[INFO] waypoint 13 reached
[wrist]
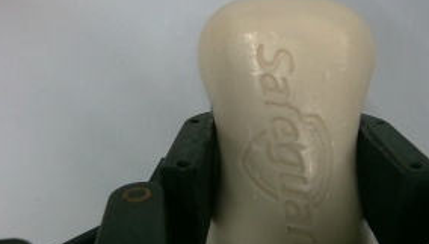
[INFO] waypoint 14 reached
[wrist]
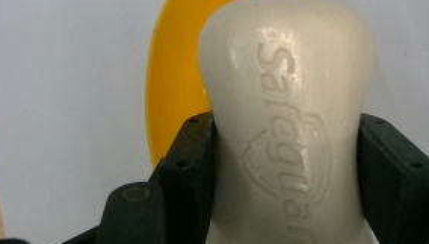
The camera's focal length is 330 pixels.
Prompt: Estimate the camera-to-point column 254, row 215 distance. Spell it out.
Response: Nine centimetres

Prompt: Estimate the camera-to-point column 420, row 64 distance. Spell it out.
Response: Seventeen centimetres

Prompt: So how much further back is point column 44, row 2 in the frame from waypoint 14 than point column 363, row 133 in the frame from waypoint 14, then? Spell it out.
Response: Eleven centimetres

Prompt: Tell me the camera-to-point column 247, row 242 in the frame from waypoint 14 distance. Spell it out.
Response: Nine centimetres

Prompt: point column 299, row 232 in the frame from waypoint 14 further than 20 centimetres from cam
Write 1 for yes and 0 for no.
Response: 0

